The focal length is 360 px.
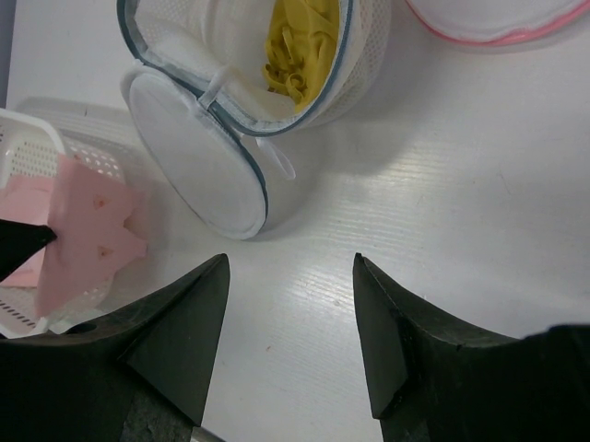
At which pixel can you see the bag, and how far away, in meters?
(198, 157), 0.284 meters

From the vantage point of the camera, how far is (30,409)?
0.048 m

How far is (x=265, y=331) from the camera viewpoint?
0.334m

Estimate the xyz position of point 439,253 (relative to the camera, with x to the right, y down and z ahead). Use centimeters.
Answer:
(9.9, 2.5, 26.2)

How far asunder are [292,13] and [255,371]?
0.312 m

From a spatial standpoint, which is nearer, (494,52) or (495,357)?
(495,357)

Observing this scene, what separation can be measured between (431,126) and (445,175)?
3.8 cm

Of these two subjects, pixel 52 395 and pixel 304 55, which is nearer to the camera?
pixel 52 395

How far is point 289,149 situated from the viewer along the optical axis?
0.323 meters

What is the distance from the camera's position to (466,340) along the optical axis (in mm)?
66

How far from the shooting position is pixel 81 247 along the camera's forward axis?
1.169 feet

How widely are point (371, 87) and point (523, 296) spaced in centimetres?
18.8

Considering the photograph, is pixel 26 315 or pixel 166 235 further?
pixel 26 315

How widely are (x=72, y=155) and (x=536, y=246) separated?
0.411 meters

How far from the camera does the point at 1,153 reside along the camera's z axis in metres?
0.553

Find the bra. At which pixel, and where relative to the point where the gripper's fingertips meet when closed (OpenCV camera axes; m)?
(300,41), offset (0.004, -0.158, 0.133)

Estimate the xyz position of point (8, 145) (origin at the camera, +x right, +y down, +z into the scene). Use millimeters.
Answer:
(-451, -114, 550)

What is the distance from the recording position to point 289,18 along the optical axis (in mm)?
288

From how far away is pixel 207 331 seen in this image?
0.118 meters
